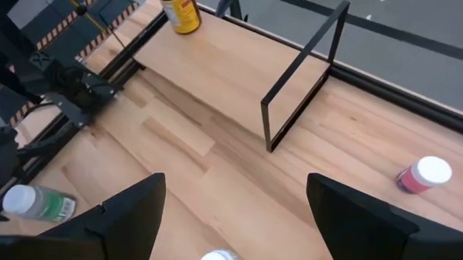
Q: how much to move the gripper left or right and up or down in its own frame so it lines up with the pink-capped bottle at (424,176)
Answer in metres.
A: Right 0.271 m; down 0.108 m.
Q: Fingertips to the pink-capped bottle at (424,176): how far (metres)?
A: Approximately 0.354 m.
